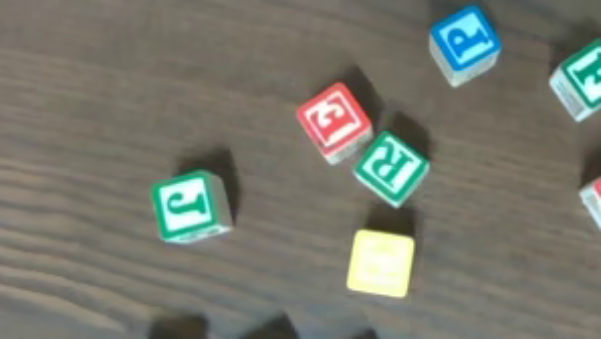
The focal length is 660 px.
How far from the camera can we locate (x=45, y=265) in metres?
0.394

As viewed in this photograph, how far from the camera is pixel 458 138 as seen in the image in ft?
1.195

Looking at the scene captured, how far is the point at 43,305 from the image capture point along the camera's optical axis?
390 millimetres

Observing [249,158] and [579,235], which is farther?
[249,158]

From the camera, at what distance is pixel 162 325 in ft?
1.239

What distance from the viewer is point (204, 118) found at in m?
0.391

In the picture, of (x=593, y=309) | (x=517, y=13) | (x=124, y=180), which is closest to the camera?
(x=593, y=309)

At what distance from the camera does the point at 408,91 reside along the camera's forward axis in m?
0.373

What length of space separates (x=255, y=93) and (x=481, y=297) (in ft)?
0.565

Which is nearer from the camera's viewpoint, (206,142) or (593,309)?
(593,309)

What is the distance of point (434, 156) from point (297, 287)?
105 millimetres

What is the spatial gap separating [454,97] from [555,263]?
10.9cm

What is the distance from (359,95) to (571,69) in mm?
120

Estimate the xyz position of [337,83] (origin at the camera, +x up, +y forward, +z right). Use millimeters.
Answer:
(45, 349, 21)

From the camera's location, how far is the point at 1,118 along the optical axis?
41.2cm

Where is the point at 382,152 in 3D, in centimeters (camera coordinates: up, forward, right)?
(0.9, 34.0, 4.3)

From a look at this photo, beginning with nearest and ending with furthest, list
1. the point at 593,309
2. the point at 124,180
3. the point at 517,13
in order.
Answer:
the point at 593,309
the point at 517,13
the point at 124,180

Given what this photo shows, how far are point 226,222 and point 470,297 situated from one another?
138mm

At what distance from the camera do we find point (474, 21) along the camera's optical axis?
0.341m

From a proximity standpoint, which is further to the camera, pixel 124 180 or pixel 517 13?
pixel 124 180

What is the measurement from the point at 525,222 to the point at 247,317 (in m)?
0.161

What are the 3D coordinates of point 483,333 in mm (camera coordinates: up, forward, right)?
(-90, 347, 99)

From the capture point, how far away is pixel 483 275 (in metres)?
0.351
